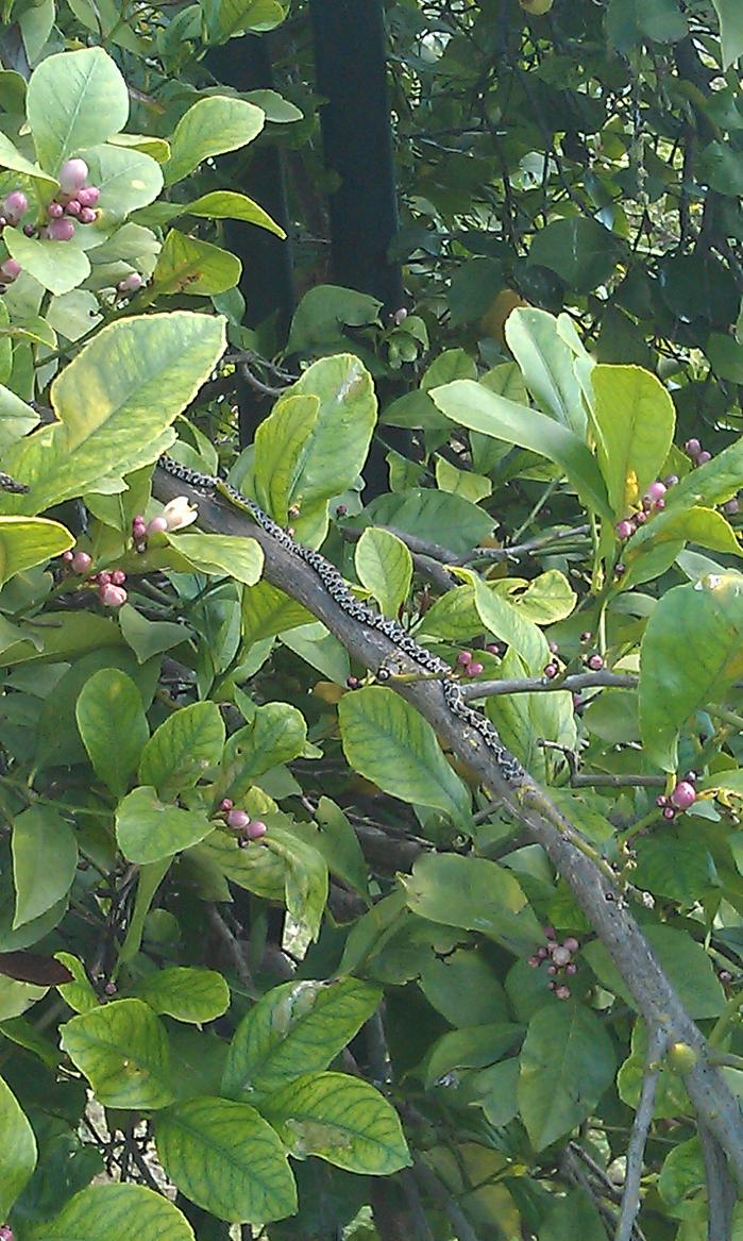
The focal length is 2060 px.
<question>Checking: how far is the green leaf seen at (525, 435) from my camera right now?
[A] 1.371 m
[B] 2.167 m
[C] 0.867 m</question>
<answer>[C]</answer>
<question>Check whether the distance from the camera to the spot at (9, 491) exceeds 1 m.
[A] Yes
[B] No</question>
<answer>[B]</answer>
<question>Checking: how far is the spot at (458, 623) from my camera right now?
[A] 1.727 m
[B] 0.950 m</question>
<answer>[B]</answer>
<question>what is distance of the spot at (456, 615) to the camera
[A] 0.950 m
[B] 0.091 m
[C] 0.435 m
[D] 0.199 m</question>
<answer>[A]</answer>
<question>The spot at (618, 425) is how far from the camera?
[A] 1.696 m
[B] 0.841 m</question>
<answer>[B]</answer>
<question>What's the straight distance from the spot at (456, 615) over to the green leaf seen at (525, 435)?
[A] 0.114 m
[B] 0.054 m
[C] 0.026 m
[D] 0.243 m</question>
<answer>[A]</answer>
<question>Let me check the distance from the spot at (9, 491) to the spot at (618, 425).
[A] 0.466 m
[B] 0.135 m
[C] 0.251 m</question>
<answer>[C]</answer>
